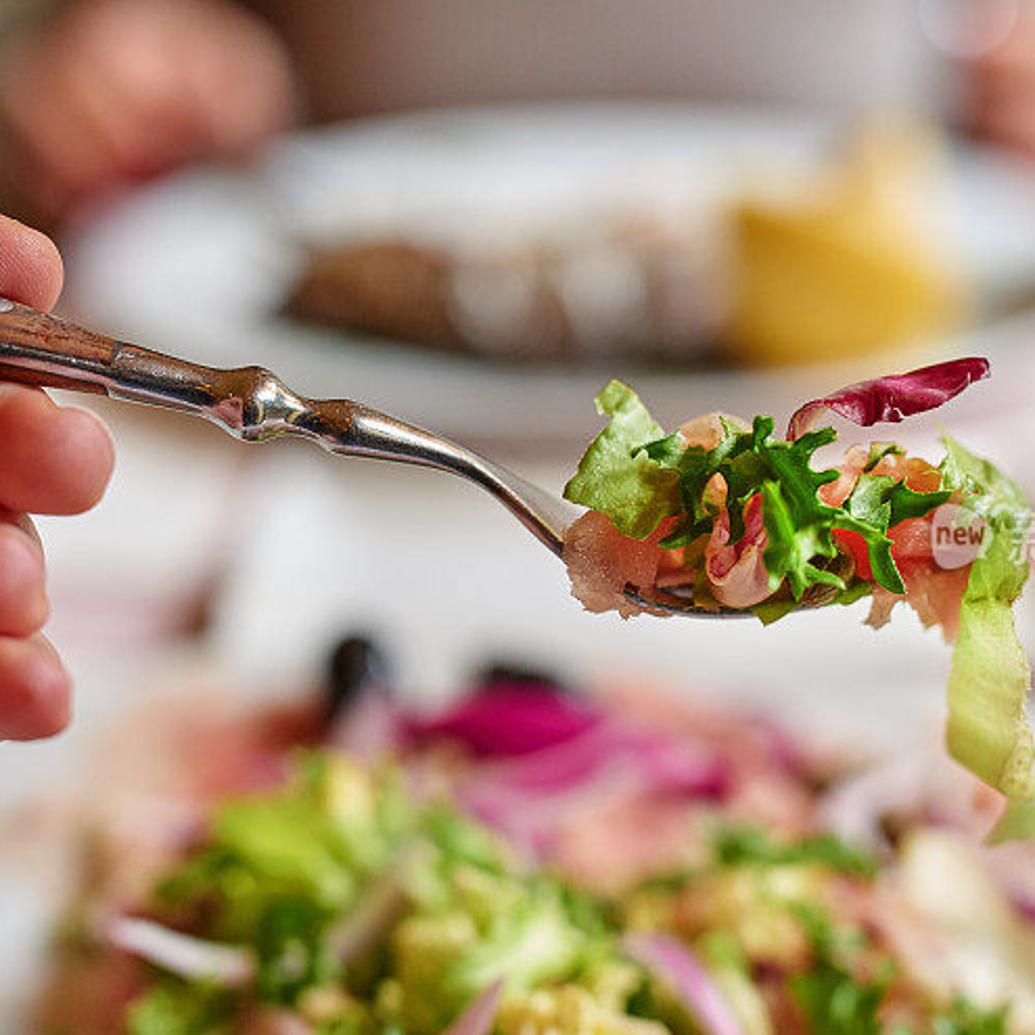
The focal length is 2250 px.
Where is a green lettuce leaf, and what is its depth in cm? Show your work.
Position in the image: (994, 655)
Endpoints: (973, 454), (1010, 839)
Size in the image = √((1010 - 973)² + (839 - 454)²) = 387 px
Real size ≈ 4.7 cm
Distance from the camera = focal length · real size / size in the image = 2250 · 4.7 / 387 = 27.3 cm
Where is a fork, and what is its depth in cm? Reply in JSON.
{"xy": [224, 406], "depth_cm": 27.2}
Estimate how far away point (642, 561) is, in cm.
29.0
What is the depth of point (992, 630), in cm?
27.8
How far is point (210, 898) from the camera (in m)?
0.389
